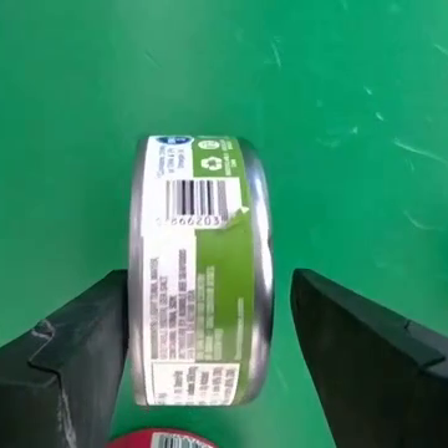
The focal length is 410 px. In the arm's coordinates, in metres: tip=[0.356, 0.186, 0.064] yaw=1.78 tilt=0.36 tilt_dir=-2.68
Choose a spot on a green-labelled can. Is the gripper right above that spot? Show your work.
Green-labelled can: pixel (200, 269)
Spot straight below the gripper: (221, 290)
Gap right in the image ≈ -0.005 m
Gap up in the image ≈ 0.008 m
Image right, in the arm's axes = (cos(yaw), sin(yaw)) = (cos(1.78), sin(1.78)) = (-0.208, 0.978)
Image up, in the arm's axes = (-sin(yaw), cos(yaw)) = (-0.978, -0.208)
Move = gap right × image right + gap up × image up = -0.005 × (-0.208, 0.978) + 0.008 × (-0.978, -0.208) = (-0.007, -0.007) m
Goal = tip + move = (0.356, 0.186) + (-0.007, -0.007) = (0.349, 0.179) m
Distance to move = √((-0.007)² + (-0.007)²) = 0.010 m
Lined up (within 0.02 m)? 0.010 < 0.02, so yes
